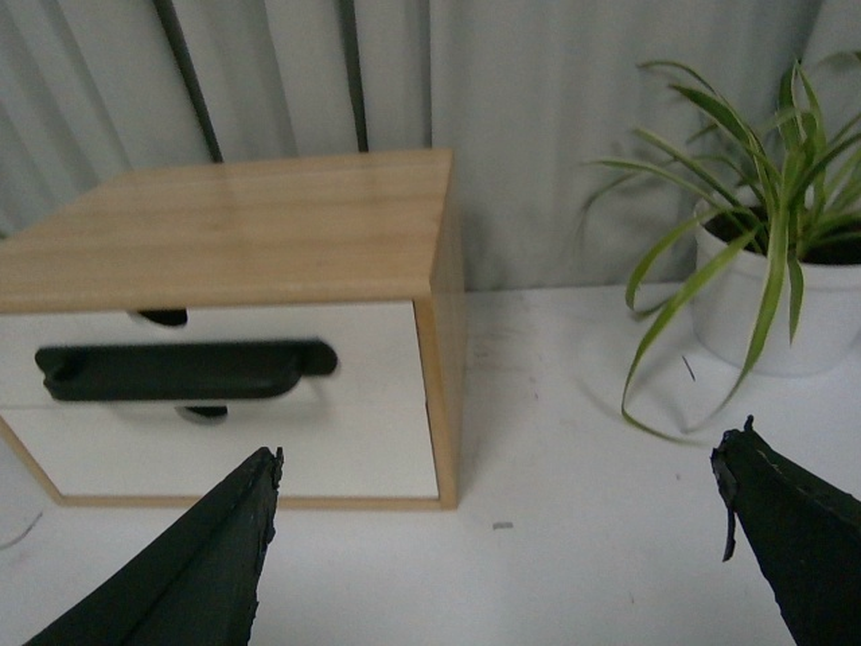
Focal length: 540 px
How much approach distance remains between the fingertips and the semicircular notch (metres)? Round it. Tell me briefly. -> 0.22 metres ahead.
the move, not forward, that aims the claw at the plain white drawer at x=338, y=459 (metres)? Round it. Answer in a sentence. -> Move the gripper 0.08 metres to the left and 0.22 metres down.
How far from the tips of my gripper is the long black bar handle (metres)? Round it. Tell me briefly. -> 0.28 metres in a straight line.
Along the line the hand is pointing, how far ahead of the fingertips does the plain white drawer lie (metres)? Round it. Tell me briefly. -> The plain white drawer: 0.23 metres.
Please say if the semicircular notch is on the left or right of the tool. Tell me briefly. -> Left for the semicircular notch.
